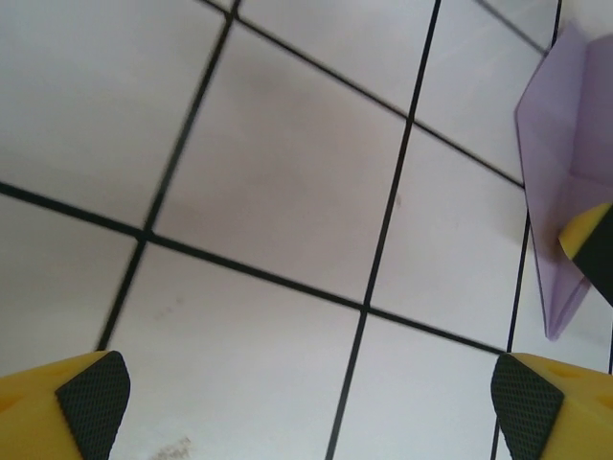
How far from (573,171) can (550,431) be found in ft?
0.781

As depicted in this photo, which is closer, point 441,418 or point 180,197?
point 180,197

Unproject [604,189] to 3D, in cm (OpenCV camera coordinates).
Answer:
(20.1, -2.9, 25.1)

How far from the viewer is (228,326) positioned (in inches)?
5.80

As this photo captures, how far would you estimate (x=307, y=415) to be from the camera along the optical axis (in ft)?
0.516

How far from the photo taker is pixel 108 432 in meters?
0.087

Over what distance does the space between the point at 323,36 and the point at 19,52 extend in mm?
122

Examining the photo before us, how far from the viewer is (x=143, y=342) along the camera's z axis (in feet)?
0.440

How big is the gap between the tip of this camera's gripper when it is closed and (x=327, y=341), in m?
0.073

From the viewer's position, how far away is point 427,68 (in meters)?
0.206

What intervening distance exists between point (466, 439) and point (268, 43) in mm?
215

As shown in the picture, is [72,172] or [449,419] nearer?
[72,172]

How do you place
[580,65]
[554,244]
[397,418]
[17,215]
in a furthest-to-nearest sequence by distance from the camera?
[580,65], [554,244], [397,418], [17,215]

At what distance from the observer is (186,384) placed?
139mm

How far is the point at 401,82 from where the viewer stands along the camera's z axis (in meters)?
0.197

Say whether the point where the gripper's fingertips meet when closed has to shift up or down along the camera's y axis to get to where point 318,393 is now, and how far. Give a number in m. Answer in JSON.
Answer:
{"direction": "down", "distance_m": 0.034}

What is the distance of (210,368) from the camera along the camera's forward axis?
0.143 metres

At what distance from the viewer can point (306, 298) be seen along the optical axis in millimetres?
163

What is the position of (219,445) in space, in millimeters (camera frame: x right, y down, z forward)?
(-32, 80, 142)

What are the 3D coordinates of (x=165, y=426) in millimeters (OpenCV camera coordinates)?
(-50, 70, 134)

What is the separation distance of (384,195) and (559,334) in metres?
0.151

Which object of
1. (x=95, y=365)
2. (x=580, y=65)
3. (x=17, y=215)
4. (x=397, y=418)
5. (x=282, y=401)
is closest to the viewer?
(x=95, y=365)

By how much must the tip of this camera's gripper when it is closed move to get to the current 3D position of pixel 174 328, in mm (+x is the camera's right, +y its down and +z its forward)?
(-49, 1, 45)

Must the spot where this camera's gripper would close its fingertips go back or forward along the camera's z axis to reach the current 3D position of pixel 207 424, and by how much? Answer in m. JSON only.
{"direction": "forward", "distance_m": 0.047}

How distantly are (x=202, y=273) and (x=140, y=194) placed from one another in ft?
0.122

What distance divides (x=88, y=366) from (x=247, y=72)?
5.03 inches
